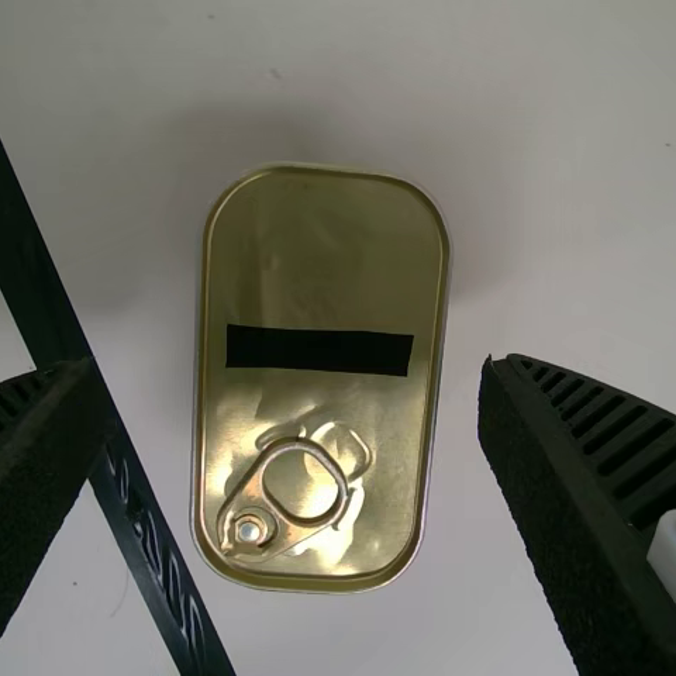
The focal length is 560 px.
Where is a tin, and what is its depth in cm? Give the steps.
Position in the image: (324, 273)
Opposite edges: (303, 591), (332, 168)
Size in pixels = √((332 - 303)² + (591 - 168)²) = 424 px
Actual size ≈ 10.1 cm
Distance from the camera = focal length · actual size / size in pixels = 560 · 10.1 / 424 = 13.3 cm
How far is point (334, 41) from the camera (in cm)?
16.3
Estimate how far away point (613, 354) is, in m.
0.18
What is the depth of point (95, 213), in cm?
16.7
